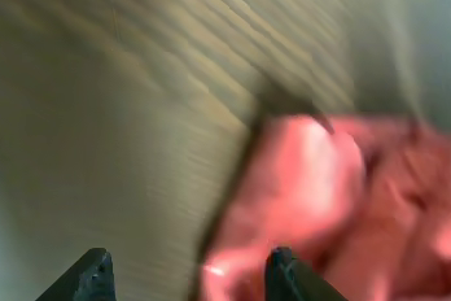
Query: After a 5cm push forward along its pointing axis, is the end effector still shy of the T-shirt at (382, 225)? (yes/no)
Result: yes
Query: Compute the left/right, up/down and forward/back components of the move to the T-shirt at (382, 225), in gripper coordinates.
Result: The gripper should go 0.106m to the right, 0.081m down and 0.112m forward.
